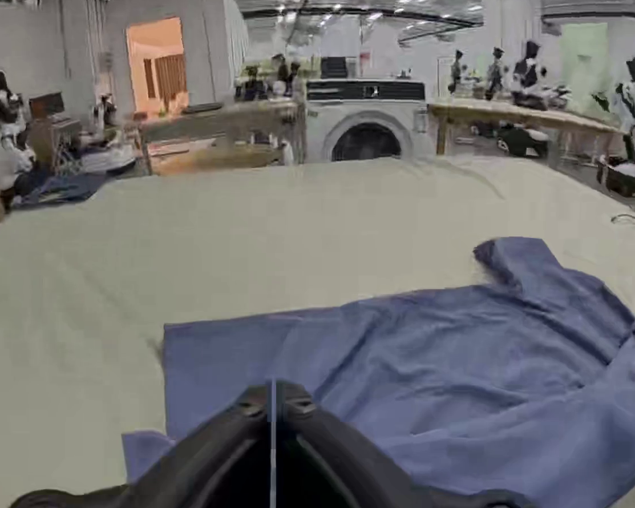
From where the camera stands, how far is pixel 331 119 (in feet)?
4.467

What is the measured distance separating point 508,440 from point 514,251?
0.336 metres

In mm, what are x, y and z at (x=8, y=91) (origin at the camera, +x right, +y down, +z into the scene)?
(-3124, -1695, 1994)

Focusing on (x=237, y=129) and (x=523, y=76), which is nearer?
(x=237, y=129)

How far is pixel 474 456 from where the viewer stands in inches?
8.71

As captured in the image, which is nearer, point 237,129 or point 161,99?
point 237,129

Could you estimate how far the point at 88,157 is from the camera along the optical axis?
2.977 m

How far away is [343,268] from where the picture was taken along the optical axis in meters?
0.488

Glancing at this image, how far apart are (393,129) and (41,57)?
5.767 m

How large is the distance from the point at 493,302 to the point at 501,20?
273.90 inches

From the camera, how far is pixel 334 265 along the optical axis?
0.494 metres

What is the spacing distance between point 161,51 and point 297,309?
257.76 inches

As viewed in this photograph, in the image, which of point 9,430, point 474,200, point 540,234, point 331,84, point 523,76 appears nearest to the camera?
point 9,430

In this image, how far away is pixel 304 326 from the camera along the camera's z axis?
1.203ft

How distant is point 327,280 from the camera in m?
0.459

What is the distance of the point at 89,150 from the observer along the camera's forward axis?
3.022 metres

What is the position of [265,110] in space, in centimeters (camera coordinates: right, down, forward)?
(-22.4, -65.0, 136.4)

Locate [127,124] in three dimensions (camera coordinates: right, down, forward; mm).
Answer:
(-952, -667, 1373)

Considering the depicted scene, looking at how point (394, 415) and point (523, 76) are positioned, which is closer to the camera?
point (394, 415)

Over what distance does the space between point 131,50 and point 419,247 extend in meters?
6.687

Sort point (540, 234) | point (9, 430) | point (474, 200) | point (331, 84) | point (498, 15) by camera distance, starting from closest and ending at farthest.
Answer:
point (9, 430) → point (540, 234) → point (474, 200) → point (331, 84) → point (498, 15)

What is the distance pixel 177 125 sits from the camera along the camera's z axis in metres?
1.347

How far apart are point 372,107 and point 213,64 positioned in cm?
517.5
